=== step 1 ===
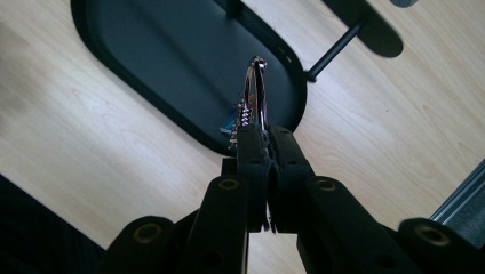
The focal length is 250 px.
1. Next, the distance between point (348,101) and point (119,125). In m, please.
0.296 metres
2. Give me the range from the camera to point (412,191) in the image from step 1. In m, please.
0.350 metres
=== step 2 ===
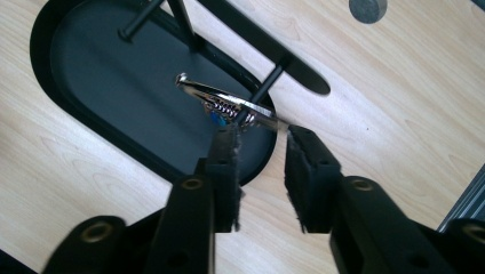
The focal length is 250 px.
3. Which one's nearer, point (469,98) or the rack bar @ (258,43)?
The rack bar @ (258,43)
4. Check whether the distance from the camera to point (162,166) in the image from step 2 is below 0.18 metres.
No
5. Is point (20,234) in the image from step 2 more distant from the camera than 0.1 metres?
Yes
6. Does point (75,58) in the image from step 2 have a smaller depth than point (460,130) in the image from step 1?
Yes
